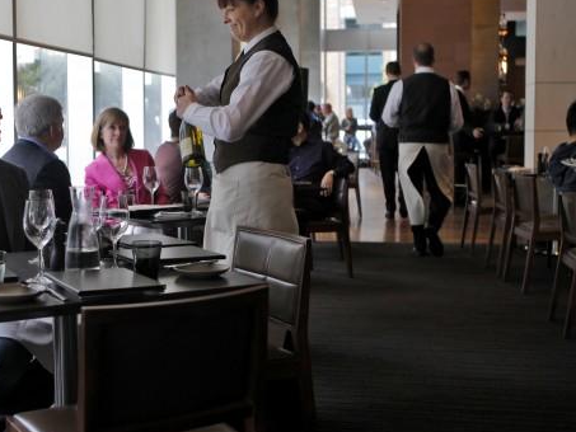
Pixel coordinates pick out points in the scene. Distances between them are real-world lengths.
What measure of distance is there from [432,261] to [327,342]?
9.32 feet

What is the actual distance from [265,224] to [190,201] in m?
1.22

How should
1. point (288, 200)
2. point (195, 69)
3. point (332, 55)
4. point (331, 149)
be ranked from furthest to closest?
point (332, 55) > point (195, 69) > point (331, 149) > point (288, 200)

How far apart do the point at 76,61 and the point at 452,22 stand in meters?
7.97

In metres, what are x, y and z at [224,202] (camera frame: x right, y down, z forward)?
(-0.25, -0.05, 3.16)

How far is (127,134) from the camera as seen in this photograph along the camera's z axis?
4664mm

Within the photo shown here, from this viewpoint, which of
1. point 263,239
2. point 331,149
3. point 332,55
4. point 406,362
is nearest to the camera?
point 263,239

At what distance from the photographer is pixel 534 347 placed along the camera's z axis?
14.6 feet

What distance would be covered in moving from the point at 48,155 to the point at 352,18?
2499 centimetres

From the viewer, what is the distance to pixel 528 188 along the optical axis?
5583 millimetres

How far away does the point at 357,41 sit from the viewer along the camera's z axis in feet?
85.0

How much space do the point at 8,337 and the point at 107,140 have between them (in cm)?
221

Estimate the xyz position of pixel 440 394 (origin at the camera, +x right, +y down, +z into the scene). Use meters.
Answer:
(0.68, 0.79, 3.69)

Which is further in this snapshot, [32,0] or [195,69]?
[195,69]

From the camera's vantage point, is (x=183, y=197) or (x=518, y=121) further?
(x=518, y=121)

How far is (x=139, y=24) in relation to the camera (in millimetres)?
8469

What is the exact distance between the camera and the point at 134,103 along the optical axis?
28.6ft

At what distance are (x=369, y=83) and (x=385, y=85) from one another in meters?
19.1

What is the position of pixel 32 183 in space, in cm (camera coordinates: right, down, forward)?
(-110, -14, 349)

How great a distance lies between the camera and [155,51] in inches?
359

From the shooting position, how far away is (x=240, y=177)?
312 centimetres

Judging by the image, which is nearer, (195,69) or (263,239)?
(263,239)

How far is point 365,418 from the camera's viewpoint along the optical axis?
11.1ft
